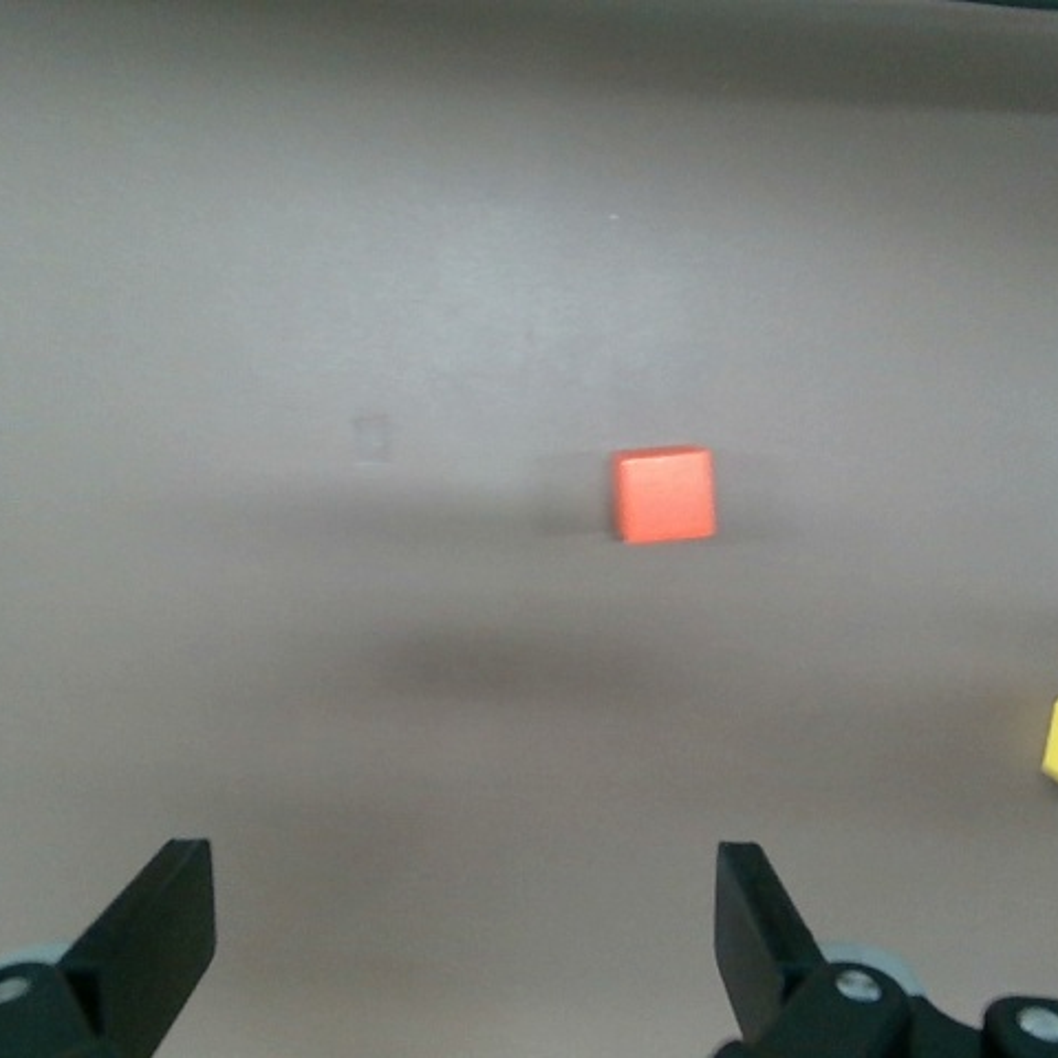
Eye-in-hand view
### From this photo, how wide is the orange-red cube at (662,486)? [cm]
About 5.6 cm

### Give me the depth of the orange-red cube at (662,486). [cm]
About 49.1 cm

